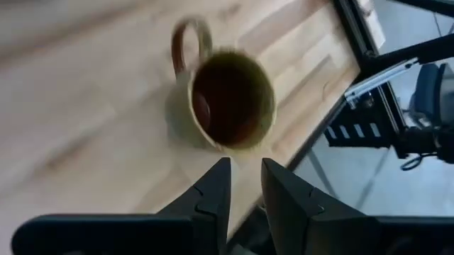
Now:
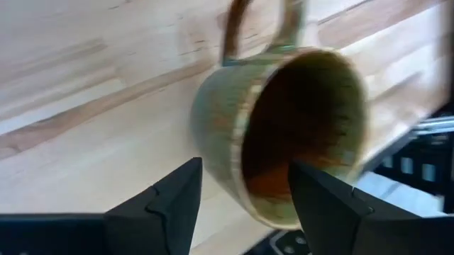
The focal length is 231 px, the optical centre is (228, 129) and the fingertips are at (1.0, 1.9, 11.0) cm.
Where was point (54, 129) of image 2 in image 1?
[77, 150]
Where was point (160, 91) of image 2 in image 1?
[141, 107]
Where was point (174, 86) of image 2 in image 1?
[149, 102]
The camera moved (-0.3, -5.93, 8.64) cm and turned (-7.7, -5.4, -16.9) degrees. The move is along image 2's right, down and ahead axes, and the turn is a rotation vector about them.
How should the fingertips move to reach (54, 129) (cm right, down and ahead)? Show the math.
In image 1: (77, 150)
Lens distortion: small
Corrected for the turn = (77, 150) rotated by (7.7, 5.4, 16.9) degrees = (110, 79)
Disparity in x = 110 − 54 = 56 px
Pixels from centre = 110 − 228 = -118 px
Depth = (focal length × move right − pixels from centre × move ahead) / disparity = (231 × (-0.3) − (-118) × 8.64) / 56 = (-69.3 − (-1019.52)) / 56 = 950.22 / 56 = 17.0 cm
Right of the camera ≈ -13.0 cm
Down from the camera ≈ 0.0 cm
Offset = (right, down, depth) − fingertips = (-13.0, 0.0, 17.0) − (1.0, 1.9, 11.0) = (-14.0, -1.9, 6.0) cm
Would the fingertips close on that exact spot? no
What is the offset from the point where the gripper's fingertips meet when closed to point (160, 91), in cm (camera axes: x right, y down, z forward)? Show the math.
In image 1: (141, 107)
Lens distortion: small
Corrected for the turn = (141, 107) rotated by (7.7, 5.4, 16.9) degrees = (177, 55)
Disparity in y = 55 − 91 = -36 px
Pixels from centre = 55 − 129 = -74 px
Depth = (focal length × move down − pixels from centre × move ahead) / disparity = (231 × (-5.93) − (-74) × 8.64) / (-36) = (-1369.83 − (-639.36)) / (-36) = -730.47 / (-36) = 20.3 cm
Right of the camera = (x − centre x) × depth / focal length = (160 − 228) × 20.3 / 231 = -6.0 cm
Down from the camera = (y − centre y) × depth / focal length = (91 − 129) × 20.3 / 231 = -3.3 cm
Offset = (right, down, depth) − fingertips = (-6.0, -3.3, 20.3) − (1.0, 1.9, 11.0) = (-7.0, -5.2, 9.3) cm
Would the fingertips close on that exact spot? no
